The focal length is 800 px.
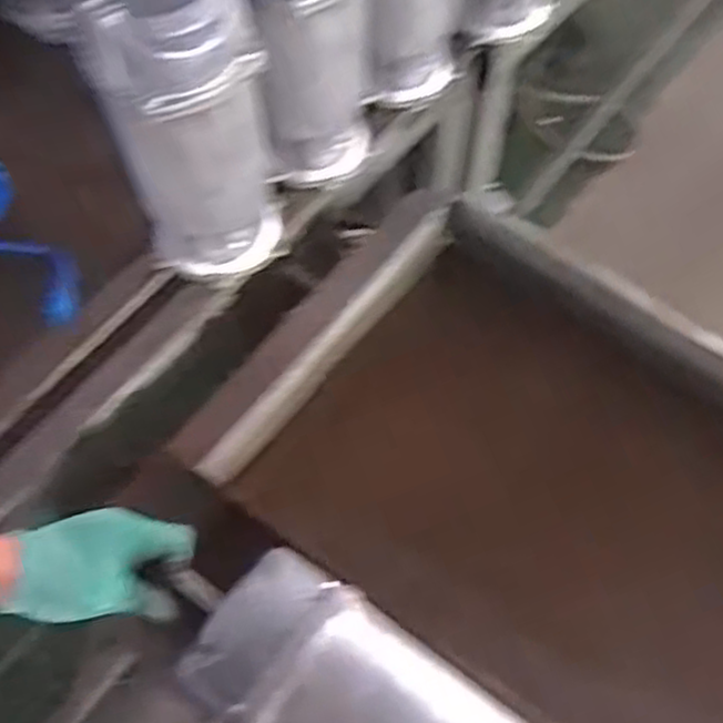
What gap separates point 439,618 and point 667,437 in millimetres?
463

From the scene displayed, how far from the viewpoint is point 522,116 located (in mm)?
2101

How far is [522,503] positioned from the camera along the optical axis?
1.217m

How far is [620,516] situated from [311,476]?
1.564ft

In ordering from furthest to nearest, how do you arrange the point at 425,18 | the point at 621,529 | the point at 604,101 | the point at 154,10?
the point at 604,101, the point at 621,529, the point at 425,18, the point at 154,10

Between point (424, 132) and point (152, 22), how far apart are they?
0.478 m

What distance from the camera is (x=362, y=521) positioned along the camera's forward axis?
122.4cm

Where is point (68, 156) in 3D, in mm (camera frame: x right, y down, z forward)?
(-398, -276, 1142)

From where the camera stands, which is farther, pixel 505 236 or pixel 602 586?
pixel 602 586

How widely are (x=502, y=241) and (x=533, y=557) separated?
551 mm

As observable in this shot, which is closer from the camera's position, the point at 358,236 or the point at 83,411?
the point at 83,411

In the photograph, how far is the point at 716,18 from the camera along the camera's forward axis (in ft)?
7.772

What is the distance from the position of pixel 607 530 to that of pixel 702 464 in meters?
0.178

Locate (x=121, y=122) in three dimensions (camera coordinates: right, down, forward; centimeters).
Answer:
(-20.0, -19.8, 70.3)

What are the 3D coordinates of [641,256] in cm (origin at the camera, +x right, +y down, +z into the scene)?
(79.5, -29.5, 227.5)

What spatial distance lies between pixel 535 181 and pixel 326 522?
104.3cm

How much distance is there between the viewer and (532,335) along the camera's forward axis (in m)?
1.052

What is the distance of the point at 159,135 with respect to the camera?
69.6 cm

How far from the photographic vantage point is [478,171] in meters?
1.272

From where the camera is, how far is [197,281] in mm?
870

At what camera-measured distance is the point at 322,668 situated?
54.1 cm

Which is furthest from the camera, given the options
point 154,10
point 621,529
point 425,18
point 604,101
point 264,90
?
point 604,101
